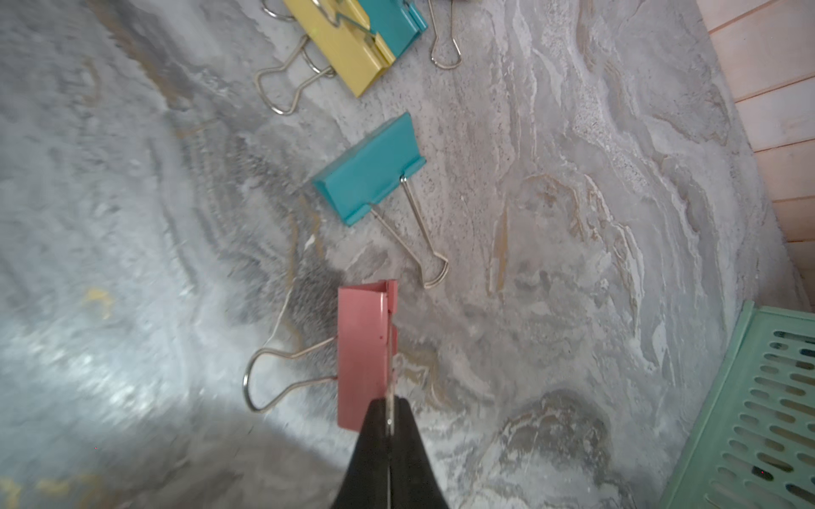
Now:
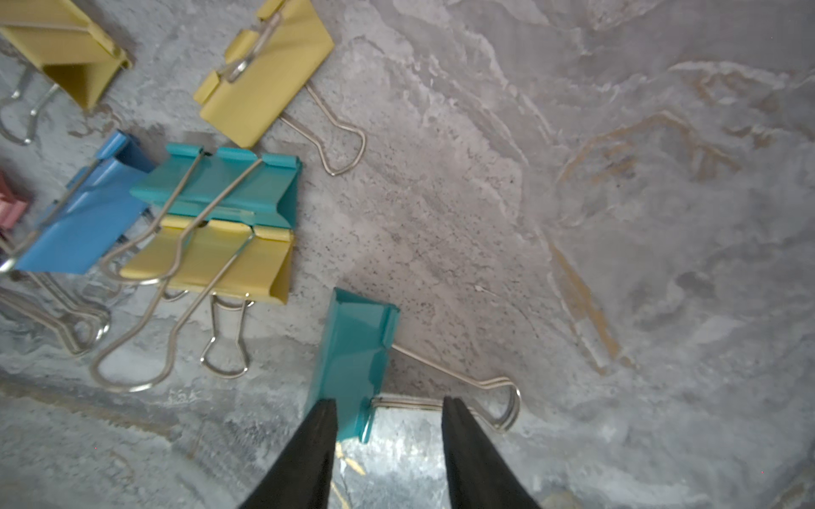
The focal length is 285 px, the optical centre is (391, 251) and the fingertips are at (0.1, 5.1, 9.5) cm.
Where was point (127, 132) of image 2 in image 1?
out of view
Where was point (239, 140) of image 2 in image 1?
out of view
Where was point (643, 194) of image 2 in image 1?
[550, 219]
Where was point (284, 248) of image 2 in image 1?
[379, 66]
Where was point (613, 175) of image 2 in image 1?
[544, 199]
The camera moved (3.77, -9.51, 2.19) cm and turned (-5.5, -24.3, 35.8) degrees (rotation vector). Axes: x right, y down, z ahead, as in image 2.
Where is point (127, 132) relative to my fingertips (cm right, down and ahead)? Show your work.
In image 1: out of view, so can't triangulate
Depth by eye ≈ 11.7 cm
Right of the camera ≈ -10.8 cm
Down from the camera ≈ -4.6 cm
Offset = (right, down, depth) − fingertips = (-10.8, -4.6, 11.7) − (0.1, 5.1, 9.5) = (-10.9, -9.7, 2.2) cm
Would the fingertips close on that exact spot? no
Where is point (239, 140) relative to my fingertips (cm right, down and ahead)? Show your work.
In image 1: out of view, so can't triangulate
Depth by eye ≈ 10.6 cm
Right of the camera ≈ -5.6 cm
Down from the camera ≈ -3.8 cm
Offset = (right, down, depth) − fingertips = (-5.6, -3.8, 10.6) − (0.1, 5.1, 9.5) = (-5.7, -8.9, 1.1) cm
Would the fingertips close on that exact spot? no
